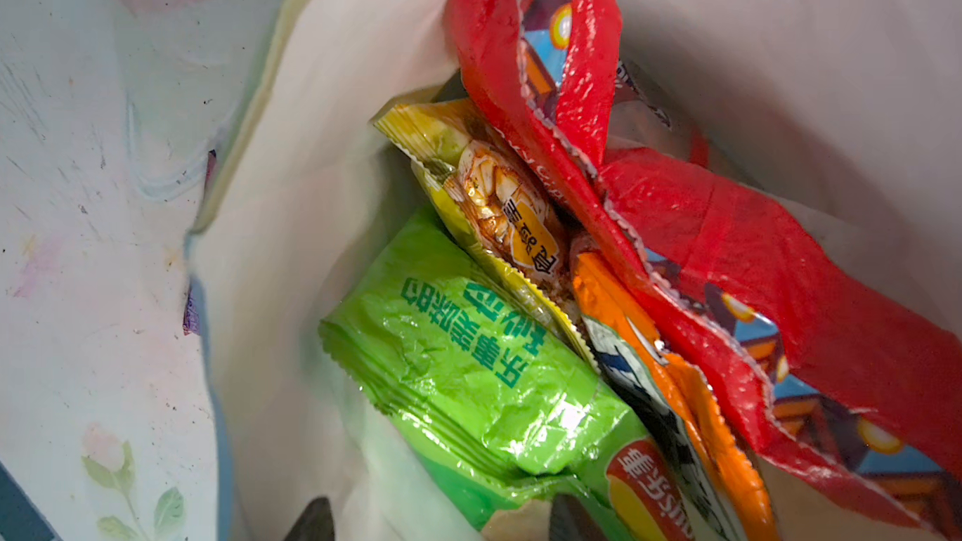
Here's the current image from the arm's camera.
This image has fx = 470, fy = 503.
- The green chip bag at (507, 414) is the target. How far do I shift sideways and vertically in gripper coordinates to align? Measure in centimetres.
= 2.3 right, 2.3 down
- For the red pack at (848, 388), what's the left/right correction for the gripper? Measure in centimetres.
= 11.2 right
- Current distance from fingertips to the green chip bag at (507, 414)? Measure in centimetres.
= 5.9
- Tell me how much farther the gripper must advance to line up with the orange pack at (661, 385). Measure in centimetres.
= 4.6
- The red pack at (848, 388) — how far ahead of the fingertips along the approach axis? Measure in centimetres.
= 3.5
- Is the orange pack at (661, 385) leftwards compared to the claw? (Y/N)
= N
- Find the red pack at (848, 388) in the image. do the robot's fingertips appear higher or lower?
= lower
